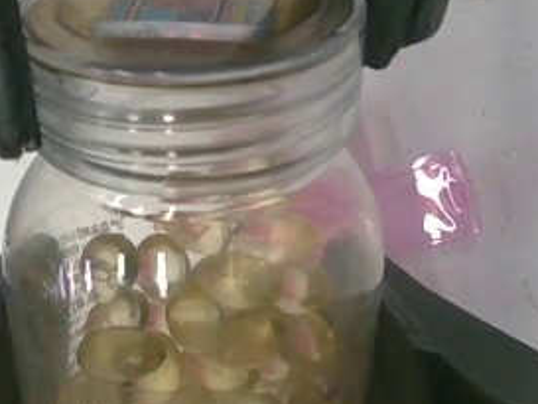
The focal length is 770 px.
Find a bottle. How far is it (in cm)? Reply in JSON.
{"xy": [194, 257], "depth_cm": 8.2}
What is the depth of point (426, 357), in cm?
8.6
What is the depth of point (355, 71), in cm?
8.4
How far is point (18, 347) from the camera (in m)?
0.100
